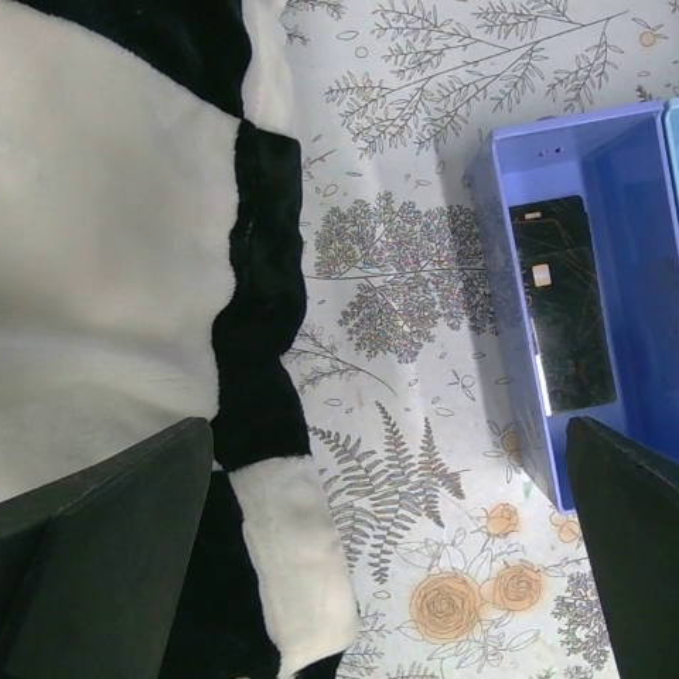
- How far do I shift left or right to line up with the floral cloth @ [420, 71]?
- Right: 13 mm.
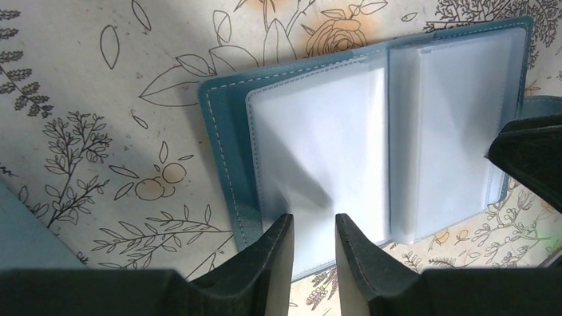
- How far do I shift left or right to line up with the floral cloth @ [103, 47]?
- Left: 64 mm.
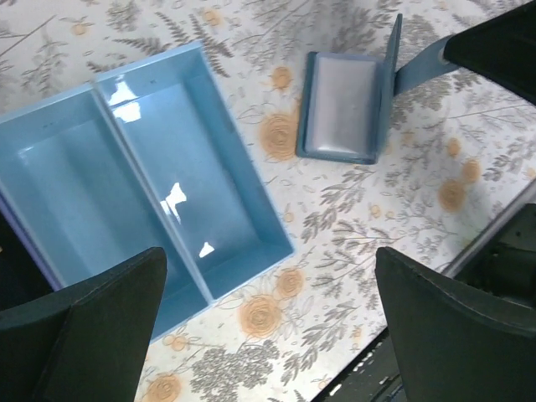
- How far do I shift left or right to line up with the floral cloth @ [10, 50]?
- Left: 200 mm.
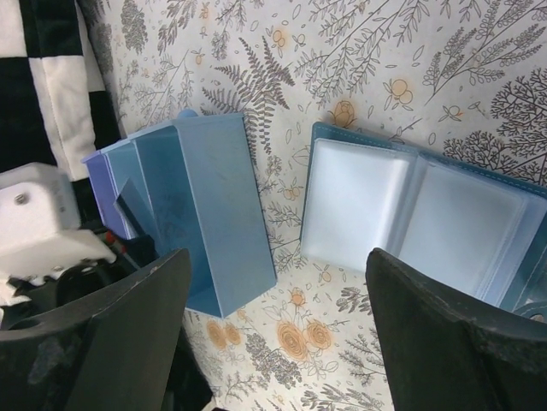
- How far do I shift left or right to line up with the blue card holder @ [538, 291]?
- Right: 143 mm.
